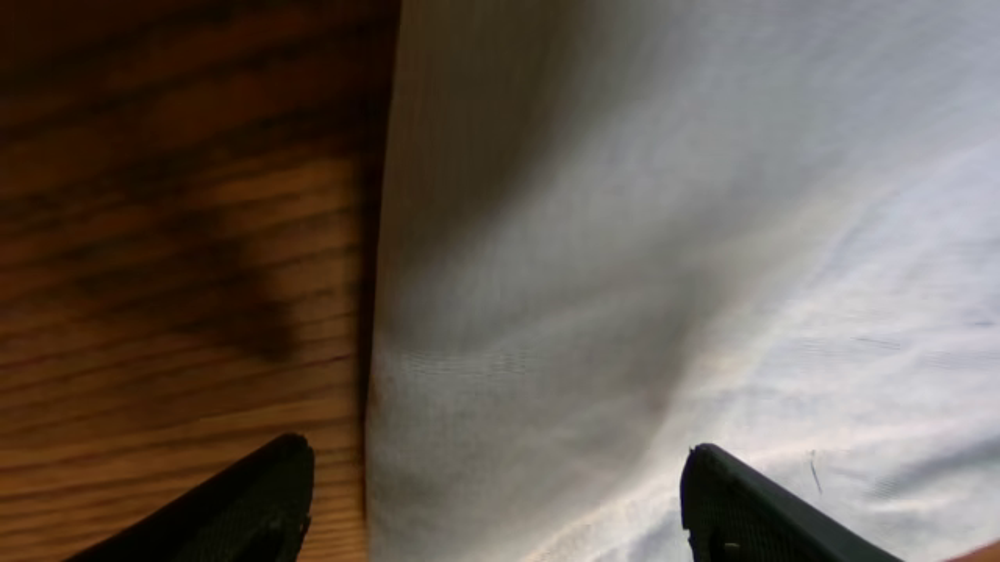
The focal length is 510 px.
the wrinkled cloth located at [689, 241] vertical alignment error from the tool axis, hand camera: 40 millimeters up
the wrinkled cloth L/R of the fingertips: right
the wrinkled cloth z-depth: 89 millimeters
